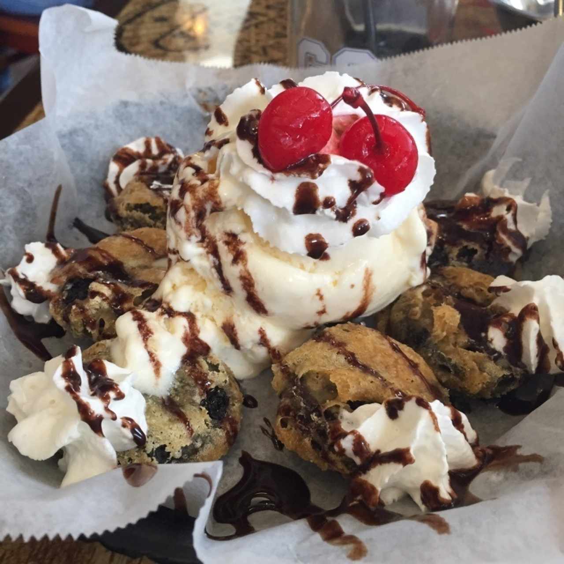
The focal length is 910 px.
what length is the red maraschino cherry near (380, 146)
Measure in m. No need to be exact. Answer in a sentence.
Tip to tip, the red maraschino cherry near (380, 146) measures about 0.03 metres.
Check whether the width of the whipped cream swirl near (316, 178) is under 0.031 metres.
No.
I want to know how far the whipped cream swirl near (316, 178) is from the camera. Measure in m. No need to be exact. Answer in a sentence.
The estimated depth of the whipped cream swirl near (316, 178) from the camera is 0.27 metres.
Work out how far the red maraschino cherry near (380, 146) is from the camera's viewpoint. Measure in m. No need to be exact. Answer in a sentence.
By my estimate, the red maraschino cherry near (380, 146) is 0.27 metres from the camera.
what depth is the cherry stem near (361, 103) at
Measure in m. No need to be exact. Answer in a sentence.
Along the camera's viewing axis, the cherry stem near (361, 103) is 0.27 metres out.
